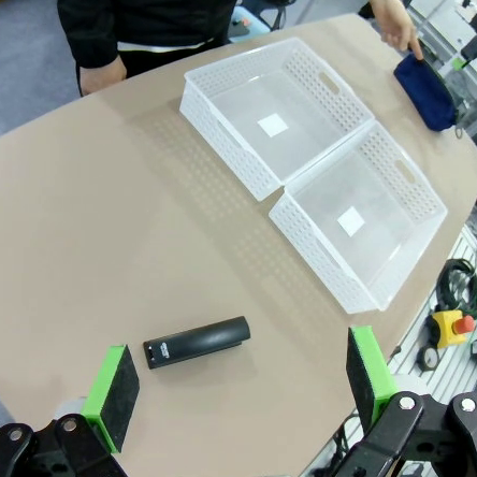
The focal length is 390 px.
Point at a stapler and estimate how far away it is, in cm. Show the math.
Location: (196, 343)
Edges: (145, 356), (248, 328)
Apparent size = √((248 - 145)² + (356 - 328)²) = 107 px
True size ≈ 12.0 cm
Distance from the camera = focal length × true size / apparent size = 390 × 12.0 / 107 = 43.7 cm
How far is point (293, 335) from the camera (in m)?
0.50
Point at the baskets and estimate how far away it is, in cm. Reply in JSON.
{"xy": [216, 134], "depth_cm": 54.8}
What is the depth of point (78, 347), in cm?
41.5
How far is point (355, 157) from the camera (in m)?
0.68
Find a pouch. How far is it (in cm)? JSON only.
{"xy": [424, 87], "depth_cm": 81.8}
